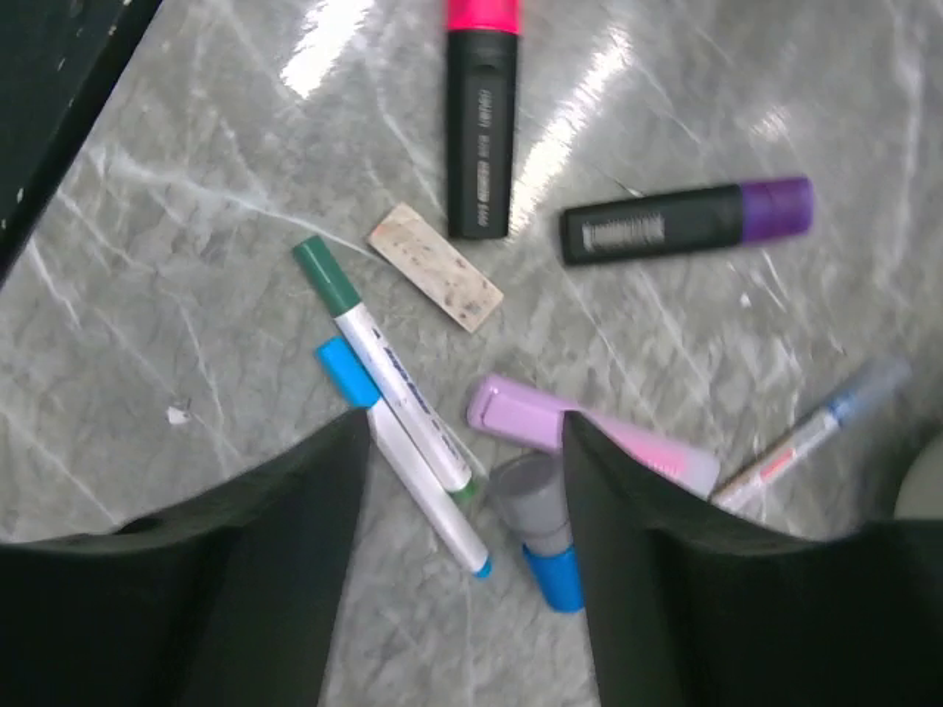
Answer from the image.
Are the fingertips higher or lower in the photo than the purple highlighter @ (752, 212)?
Lower.
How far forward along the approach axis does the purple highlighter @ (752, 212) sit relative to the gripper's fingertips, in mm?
112 millimetres.
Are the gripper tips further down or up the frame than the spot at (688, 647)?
Up.
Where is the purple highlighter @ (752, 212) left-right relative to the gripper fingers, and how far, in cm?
11.4 centimetres to the right.
